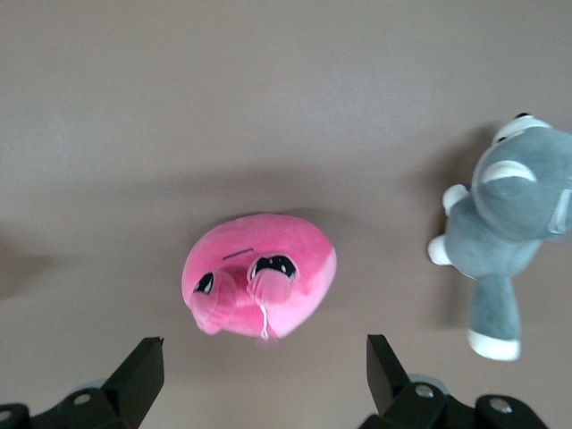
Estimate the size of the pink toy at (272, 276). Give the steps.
Physical size ≈ 17.3 cm
Edges: (184, 268), (330, 282)
Size in pixels = √((330 - 184)² + (282 - 268)²) = 147 px
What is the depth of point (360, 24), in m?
0.42
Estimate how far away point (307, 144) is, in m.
0.46
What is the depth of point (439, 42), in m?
0.42
